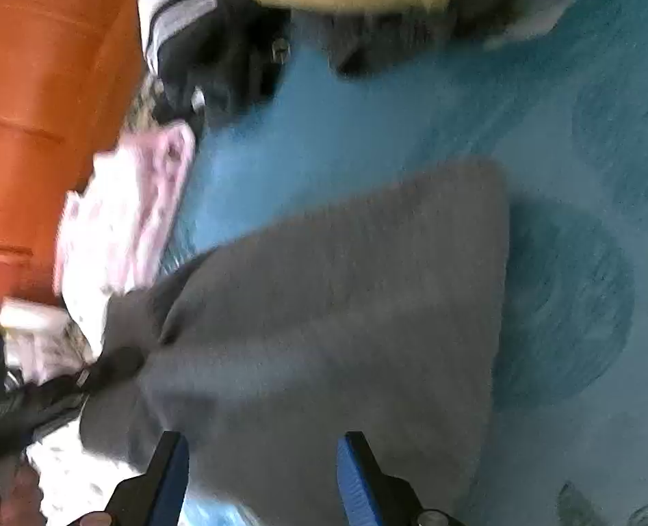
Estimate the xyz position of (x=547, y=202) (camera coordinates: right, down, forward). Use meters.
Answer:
(0.112, -0.034, 0.190)

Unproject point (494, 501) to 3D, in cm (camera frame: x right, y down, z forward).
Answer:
(8.4, 10.5, 16.1)

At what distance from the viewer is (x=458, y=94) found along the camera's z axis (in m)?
0.247

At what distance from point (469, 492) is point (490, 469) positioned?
0.016 meters

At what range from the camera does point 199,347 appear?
0.775 ft

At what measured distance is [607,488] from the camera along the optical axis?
0.128 m

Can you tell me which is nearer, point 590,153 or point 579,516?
point 579,516

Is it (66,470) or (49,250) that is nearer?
(66,470)

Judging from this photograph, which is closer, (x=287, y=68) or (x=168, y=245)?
(x=287, y=68)

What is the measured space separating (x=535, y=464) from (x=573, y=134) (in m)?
0.161

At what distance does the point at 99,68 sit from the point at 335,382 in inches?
36.34

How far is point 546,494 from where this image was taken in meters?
0.146

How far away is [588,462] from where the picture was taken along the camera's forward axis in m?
0.138

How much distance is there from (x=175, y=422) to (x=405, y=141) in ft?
0.752

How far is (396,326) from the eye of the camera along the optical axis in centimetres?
19.6

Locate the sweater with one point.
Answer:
[330, 317]

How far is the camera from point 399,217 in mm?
214

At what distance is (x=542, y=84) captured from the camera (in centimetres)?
20.4
